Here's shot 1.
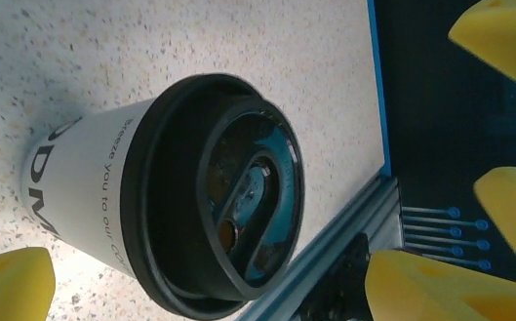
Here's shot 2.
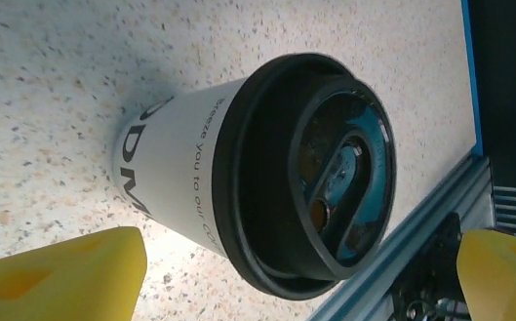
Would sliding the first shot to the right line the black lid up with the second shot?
Yes.

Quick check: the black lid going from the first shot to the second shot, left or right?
Right.

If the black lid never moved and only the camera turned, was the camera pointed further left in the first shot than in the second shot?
No.

